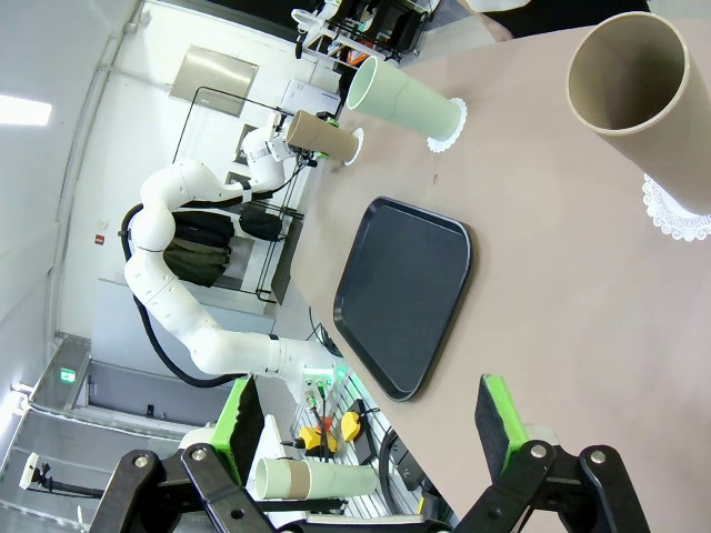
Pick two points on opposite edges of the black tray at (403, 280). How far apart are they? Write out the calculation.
Real size ≈ 26.5 cm
Edges: (369, 370), (428, 212)
Size in the image = sqrt((428 - 369)^2 + (370 - 212)^2) = 169 px
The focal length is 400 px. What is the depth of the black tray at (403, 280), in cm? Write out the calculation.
Distance = focal length * real size / size in the image = 400 * 26.5 / 169 = 62.7 cm
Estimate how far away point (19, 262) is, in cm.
270.8
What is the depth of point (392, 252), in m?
0.67
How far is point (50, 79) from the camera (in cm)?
230.8
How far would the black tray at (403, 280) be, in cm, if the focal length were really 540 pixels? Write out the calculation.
Distance = focal length * real size / size in the image = 540 * 26.5 / 169 = 84.7 cm
